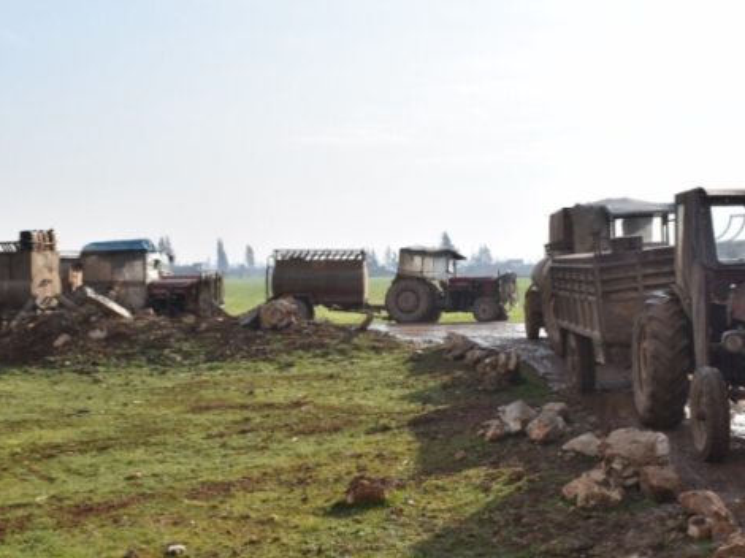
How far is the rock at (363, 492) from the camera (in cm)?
810.2
